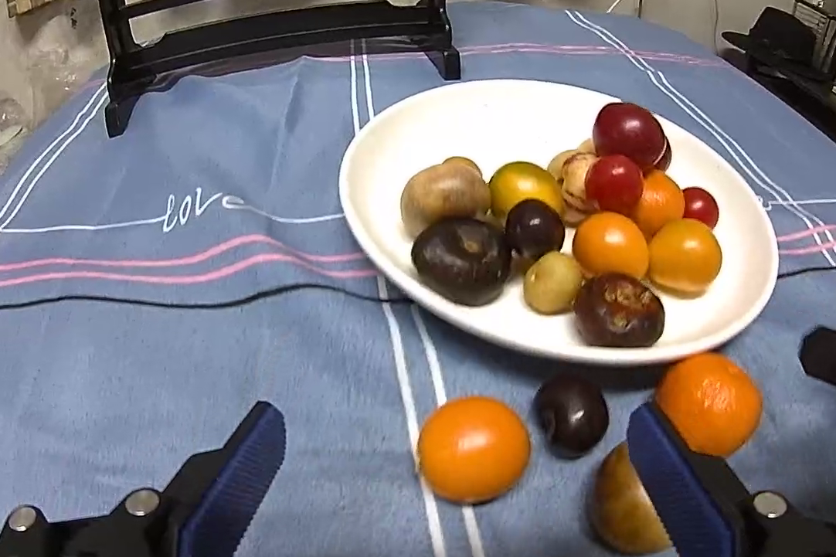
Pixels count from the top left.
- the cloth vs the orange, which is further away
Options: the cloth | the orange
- the cloth
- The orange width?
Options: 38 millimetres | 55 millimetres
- 38 millimetres
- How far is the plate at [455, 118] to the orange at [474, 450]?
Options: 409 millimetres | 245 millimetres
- 245 millimetres
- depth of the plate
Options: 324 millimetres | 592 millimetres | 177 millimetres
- 324 millimetres
